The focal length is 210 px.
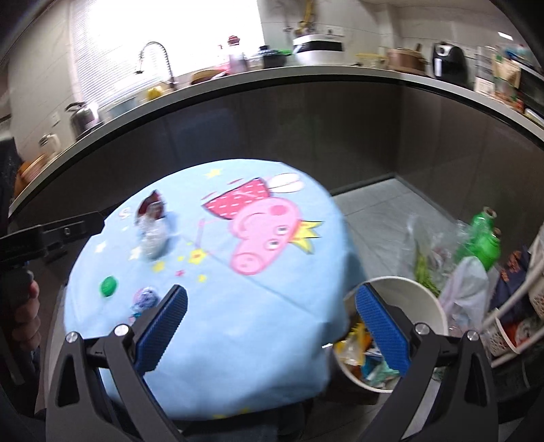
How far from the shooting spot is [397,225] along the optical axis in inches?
40.02

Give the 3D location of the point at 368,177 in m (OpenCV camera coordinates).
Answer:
(0.649, -0.331, 1.284)

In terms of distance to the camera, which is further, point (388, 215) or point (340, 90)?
point (388, 215)

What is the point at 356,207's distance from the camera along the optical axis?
3.852 ft

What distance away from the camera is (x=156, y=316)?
7.5cm

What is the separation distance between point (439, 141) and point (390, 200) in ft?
1.67

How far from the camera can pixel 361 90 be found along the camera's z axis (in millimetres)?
886

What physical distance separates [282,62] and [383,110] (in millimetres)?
674

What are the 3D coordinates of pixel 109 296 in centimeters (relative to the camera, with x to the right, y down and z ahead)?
(-25.7, 11.1, 24.1)

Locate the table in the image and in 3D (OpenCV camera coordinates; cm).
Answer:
(237, 340), at (-3.5, 11.4, 18.6)

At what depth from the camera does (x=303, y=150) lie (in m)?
1.03

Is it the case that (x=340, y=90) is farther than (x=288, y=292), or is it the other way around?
(x=340, y=90)

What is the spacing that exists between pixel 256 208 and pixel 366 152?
1.09m

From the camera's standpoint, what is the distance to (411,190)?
1.22 meters

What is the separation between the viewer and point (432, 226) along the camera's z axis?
95.5 centimetres

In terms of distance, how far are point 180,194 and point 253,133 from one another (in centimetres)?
59.5

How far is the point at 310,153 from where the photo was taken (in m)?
1.05

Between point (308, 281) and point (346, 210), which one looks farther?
point (346, 210)
